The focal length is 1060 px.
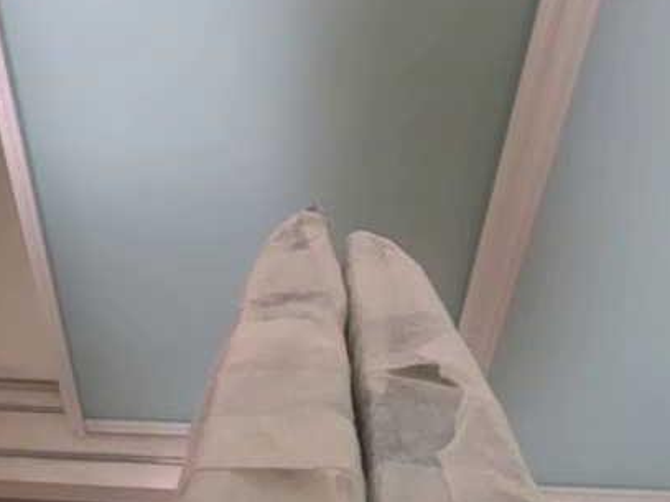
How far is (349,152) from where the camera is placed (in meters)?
0.608

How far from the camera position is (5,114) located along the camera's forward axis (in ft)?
1.909

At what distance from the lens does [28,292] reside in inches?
36.41

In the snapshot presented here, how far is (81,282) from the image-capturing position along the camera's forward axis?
27.34 inches

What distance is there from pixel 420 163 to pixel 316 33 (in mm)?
107

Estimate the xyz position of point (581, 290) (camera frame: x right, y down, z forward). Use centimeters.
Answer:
(14.4, 2.4, 64.6)

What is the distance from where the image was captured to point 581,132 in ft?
1.809

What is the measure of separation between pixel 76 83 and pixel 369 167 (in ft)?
0.562

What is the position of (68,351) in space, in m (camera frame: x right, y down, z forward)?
(-0.193, 0.072, 0.747)

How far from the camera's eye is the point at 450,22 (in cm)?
54.2

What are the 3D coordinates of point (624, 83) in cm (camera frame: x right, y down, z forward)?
(13.7, -8.0, 52.8)

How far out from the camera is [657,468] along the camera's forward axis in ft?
2.650

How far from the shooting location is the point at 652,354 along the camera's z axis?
69.7 centimetres

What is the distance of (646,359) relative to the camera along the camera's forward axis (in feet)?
2.296
